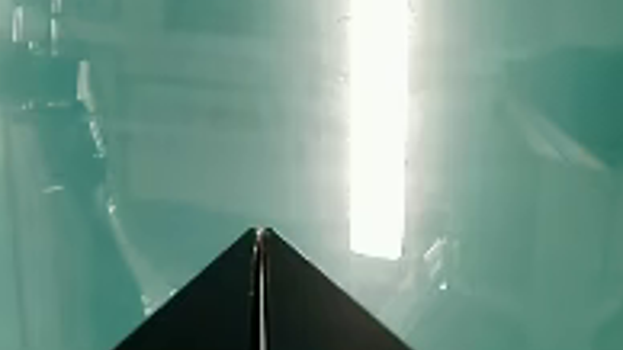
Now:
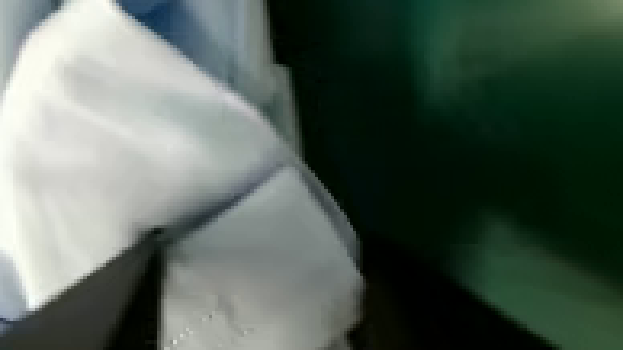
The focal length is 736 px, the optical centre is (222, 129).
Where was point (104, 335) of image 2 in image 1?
on the gripper
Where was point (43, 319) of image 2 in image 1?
on the gripper
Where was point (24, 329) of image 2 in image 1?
on the gripper
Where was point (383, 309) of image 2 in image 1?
on the gripper
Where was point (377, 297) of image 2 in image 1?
on the gripper
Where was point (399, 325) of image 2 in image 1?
on the gripper
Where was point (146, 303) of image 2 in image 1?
on the gripper
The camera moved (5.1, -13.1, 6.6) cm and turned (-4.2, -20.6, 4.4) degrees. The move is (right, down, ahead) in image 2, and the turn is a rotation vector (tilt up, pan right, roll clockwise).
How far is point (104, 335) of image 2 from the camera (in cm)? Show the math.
Same point in image 1: it moves with the camera, so can't triangulate
Depth ≈ 12.1 cm
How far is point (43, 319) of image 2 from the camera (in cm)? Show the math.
Same point in image 1: it moves with the camera, so can't triangulate
Depth ≈ 12.1 cm
